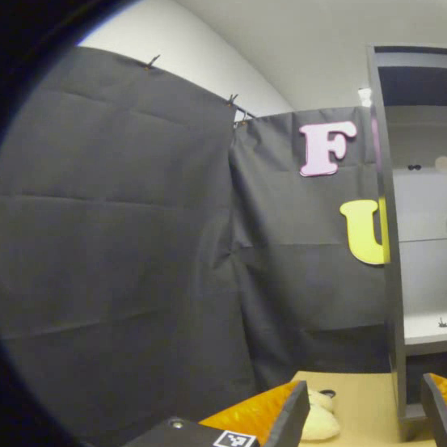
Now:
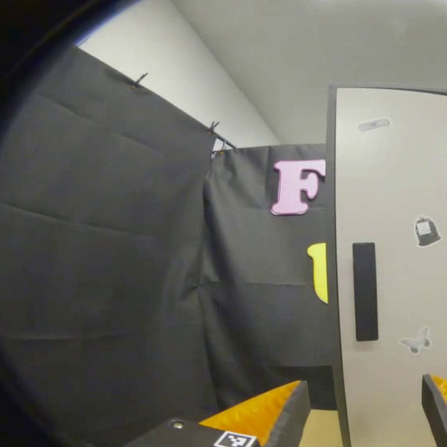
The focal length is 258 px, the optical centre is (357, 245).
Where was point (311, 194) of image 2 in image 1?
[340, 154]
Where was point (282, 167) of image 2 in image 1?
[308, 131]
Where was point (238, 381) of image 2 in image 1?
[275, 350]
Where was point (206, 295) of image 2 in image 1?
[240, 261]
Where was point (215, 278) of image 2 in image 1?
[248, 243]
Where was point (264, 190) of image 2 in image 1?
[291, 154]
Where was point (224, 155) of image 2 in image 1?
[246, 124]
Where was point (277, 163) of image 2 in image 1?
[302, 127]
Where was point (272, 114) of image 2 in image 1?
[286, 85]
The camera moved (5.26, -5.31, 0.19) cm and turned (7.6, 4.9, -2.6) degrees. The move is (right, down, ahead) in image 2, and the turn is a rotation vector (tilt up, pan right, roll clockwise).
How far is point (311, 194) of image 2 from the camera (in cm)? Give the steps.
In image 1: (340, 154)
Lens distortion: too large to triangulate
Estimated depth ≈ 116.2 cm
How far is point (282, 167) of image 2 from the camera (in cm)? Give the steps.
In image 1: (308, 131)
Lens distortion: too large to triangulate
Estimated depth ≈ 118.7 cm
